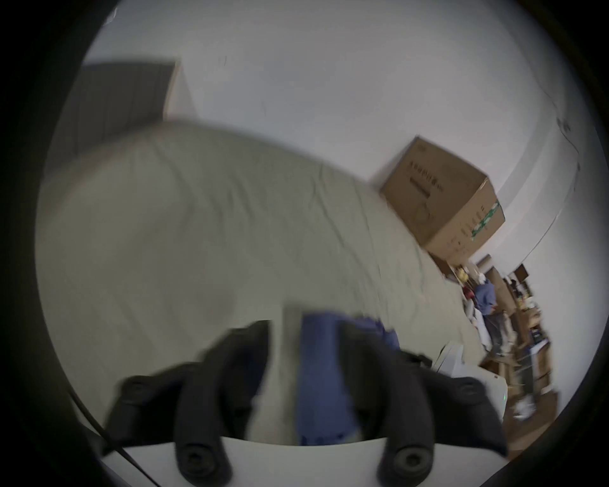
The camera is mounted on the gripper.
The distance between the lens and the spot at pixel x=438, y=147 is 745mm.
The spot at pixel x=438, y=147 and the spot at pixel x=190, y=282 sit about 1226mm from each other.
The depth of the spot at pixel x=230, y=262 is 263mm.
The camera is separated from the spot at pixel x=429, y=307 by 445mm.
